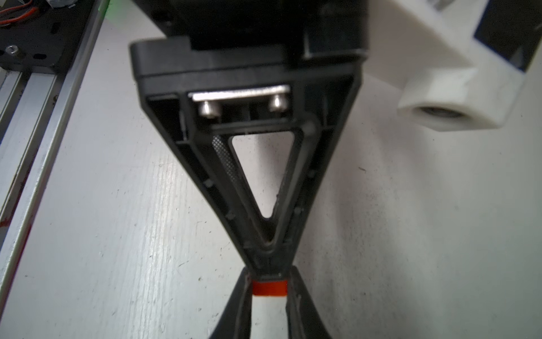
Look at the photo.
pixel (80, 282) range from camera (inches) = 5.6
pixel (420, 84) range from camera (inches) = 2.9
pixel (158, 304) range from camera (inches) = 5.7
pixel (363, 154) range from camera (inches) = 8.0
